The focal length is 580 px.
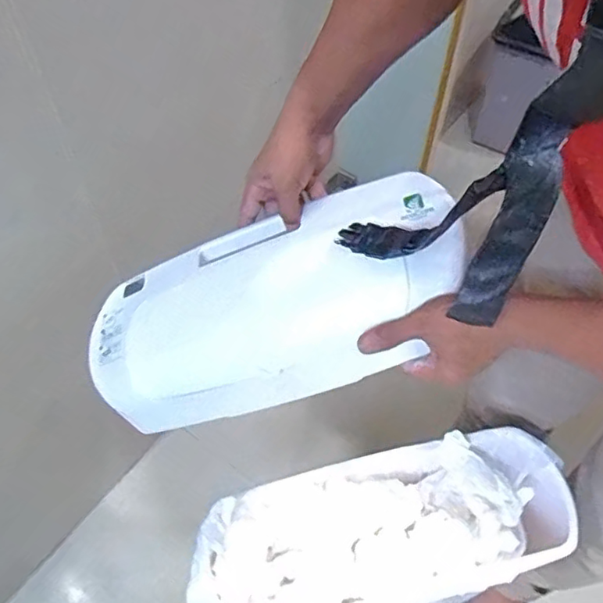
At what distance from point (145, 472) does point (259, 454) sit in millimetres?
219

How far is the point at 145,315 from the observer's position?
2.071 ft

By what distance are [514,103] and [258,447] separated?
114.0 cm

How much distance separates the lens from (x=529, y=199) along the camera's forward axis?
0.344 meters

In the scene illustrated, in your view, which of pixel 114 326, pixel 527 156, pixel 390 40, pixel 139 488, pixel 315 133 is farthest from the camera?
pixel 139 488

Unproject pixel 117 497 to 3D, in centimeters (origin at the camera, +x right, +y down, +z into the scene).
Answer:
(-34.2, 36.4, 106.3)

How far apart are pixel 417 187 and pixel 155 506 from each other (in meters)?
0.782

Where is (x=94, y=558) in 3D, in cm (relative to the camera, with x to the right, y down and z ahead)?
(-36.2, 44.7, 99.3)

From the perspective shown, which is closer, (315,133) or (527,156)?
(527,156)

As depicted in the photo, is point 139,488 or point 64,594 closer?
point 64,594

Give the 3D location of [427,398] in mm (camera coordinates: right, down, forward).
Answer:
(254, 196, 1173)

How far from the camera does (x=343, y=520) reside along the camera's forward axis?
660 mm

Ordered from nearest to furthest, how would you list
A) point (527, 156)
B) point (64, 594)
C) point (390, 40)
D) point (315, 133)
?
point (527, 156) → point (390, 40) → point (315, 133) → point (64, 594)

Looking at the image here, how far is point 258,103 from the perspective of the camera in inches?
34.63

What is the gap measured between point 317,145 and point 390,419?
0.718 m

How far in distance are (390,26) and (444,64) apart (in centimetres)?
50.4

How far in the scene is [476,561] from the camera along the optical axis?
61.3 centimetres

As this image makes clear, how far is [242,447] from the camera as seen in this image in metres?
1.112

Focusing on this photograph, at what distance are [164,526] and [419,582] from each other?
1.864ft

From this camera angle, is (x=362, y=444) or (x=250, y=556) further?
(x=362, y=444)

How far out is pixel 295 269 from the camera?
23.06 inches

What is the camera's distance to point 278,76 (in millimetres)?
885

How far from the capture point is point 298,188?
1.947ft
